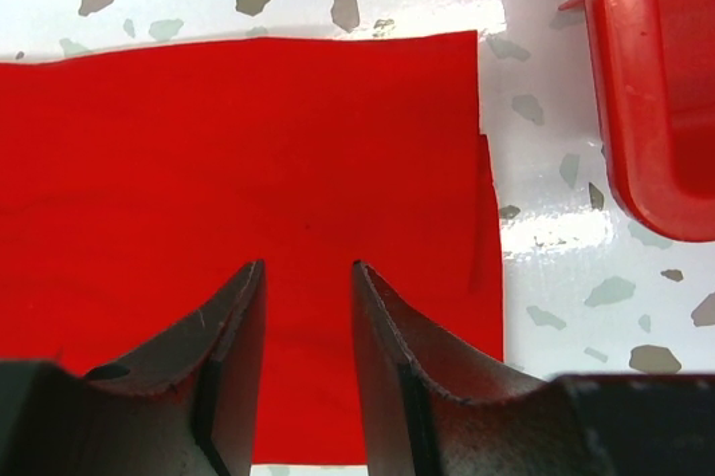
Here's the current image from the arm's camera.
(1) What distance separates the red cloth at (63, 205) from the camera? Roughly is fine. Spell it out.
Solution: Ten inches.
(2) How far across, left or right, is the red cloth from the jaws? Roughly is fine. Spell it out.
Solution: Left by five inches.
